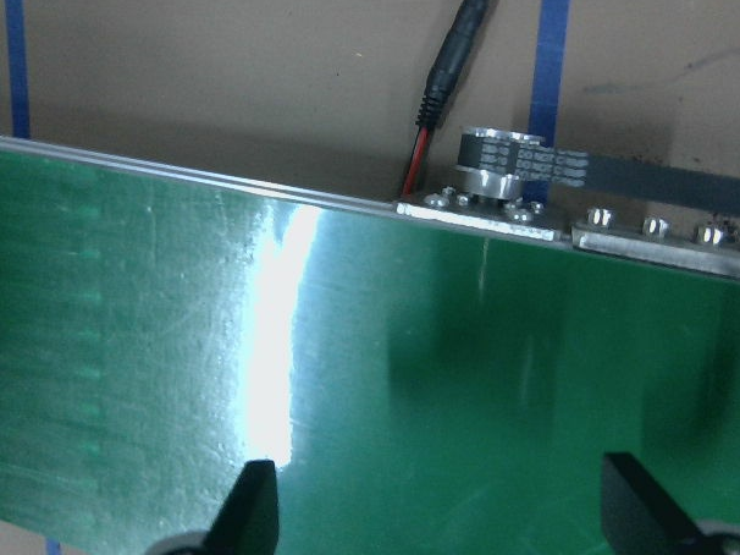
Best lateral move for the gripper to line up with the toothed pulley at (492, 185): right.
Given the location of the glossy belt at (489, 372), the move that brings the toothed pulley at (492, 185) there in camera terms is 0 centimetres left, 6 centimetres down and 2 centimetres back.
